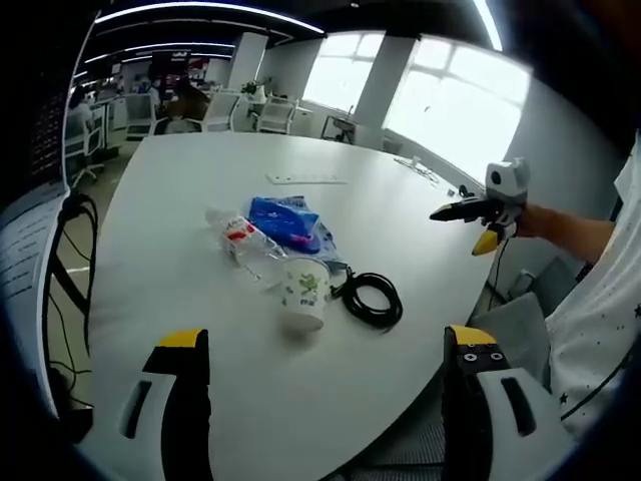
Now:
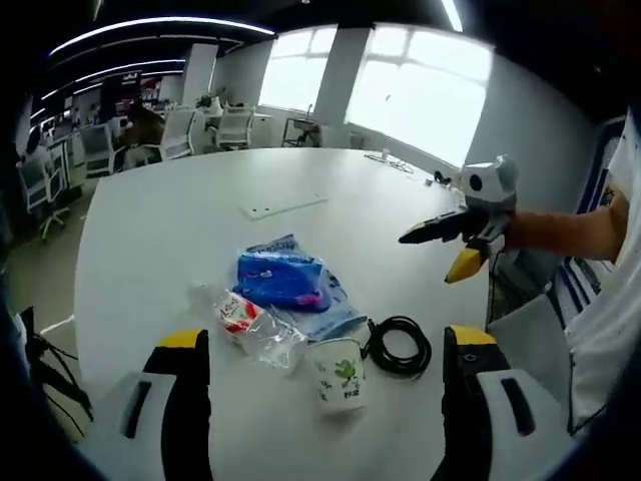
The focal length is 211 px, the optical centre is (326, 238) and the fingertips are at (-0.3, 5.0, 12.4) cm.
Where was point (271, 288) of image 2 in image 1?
[273, 224]
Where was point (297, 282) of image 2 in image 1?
[295, 225]
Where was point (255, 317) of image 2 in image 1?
[252, 232]
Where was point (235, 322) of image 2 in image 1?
[236, 232]
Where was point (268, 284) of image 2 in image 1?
[272, 221]
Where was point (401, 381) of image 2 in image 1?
[369, 330]
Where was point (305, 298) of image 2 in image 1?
[298, 237]
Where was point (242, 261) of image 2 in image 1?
[255, 201]
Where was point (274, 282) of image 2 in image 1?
[277, 221]
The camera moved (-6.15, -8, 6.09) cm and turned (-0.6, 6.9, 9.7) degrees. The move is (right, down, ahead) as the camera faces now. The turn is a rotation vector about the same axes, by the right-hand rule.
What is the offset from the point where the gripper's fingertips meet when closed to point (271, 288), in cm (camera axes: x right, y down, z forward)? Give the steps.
In image 1: (273, 224)
Lens distortion: small
With the camera's turn undone = (273, 224) rotated by (0.6, -6.9, -9.7) degrees = (243, 233)
Shift in y = 233 - 288 = -55 px
Pixels from centre = 233 - 238 = -5 px
Depth = (focal length * move down - pixels from centre * move ahead) / shift = (211 * (-8) - (-5) * 6.09) / (-55) = (-1688 - (-30.45)) / (-55) = -1657.55 / (-55) = 30.1 cm
Right of the camera ≈ -8.1 cm
Down from the camera ≈ 7.4 cm
From the fingertips = (right, down, depth) - fingertips = (-8.1, 7.4, 30.1) - (-0.3, 5.0, 12.4) = (-7.8, 2.4, 17.7) cm
Between the fingers? no
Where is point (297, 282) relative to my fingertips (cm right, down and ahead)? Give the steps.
In image 1: (295, 225)
Lens distortion: small
With the camera's turn undone = (295, 225) rotated by (0.6, -6.9, -9.7) degrees = (267, 230)
Shift in y = 230 - 282 = -52 px
Pixels from centre = 230 - 238 = -8 px
Depth = (focal length * move down - pixels from centre * move ahead) / shift = (211 * (-8) - (-8) * 6.09) / (-52) = (-1688 - (-48.72)) / (-52) = -1639.28 / (-52) = 31.5 cm
Right of the camera = (x - centre x) * depth / focal length = (297 - 326) * 31.5 / 211 = -4.3 cm
Down from the camera = (y - centre y) * depth / focal length = (282 - 238) * 31.5 / 211 = 6.6 cm
From the fingertips = (right, down, depth) - fingertips = (-4.3, 6.6, 31.5) - (-0.3, 5.0, 12.4) = (-4.0, 1.6, 19.1) cm
Between the fingers? no
